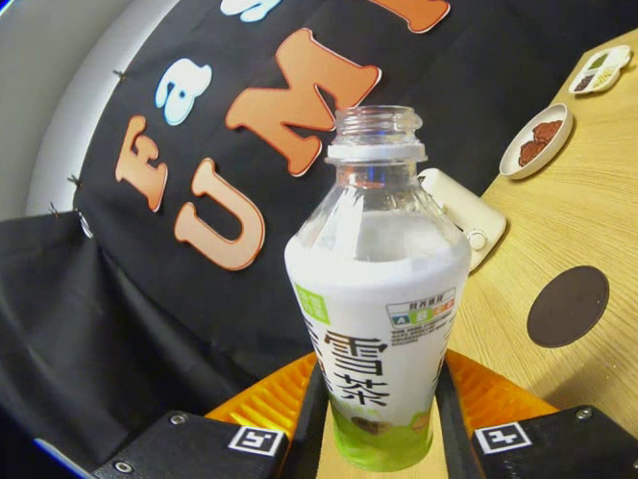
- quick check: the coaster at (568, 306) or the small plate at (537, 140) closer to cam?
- the coaster
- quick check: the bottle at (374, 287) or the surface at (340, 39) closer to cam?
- the bottle at (374, 287)
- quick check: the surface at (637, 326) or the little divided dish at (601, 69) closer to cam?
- the surface at (637, 326)
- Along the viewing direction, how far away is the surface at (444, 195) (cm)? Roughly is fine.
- 38 cm
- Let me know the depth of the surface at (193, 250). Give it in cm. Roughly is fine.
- 91 cm
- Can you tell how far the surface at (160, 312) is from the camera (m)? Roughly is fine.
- 0.98 m
